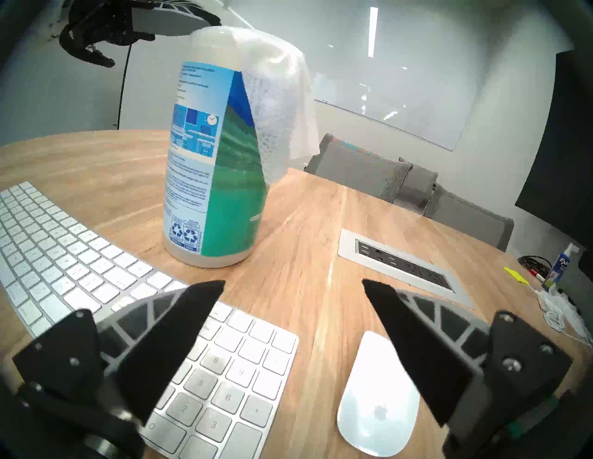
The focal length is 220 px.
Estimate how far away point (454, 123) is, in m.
2.08
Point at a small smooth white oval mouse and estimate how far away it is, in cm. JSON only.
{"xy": [375, 407], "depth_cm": 13.4}
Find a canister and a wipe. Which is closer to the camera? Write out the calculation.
Canister: at (215, 167), depth: about 18.4 cm
Wipe: at (276, 106), depth: about 16.4 cm
Comparison: 16.4 < 18.4
Closer: wipe
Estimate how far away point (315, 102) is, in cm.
238.8
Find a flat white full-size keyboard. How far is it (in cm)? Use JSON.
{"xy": [96, 278], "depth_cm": 16.1}
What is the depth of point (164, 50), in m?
1.57
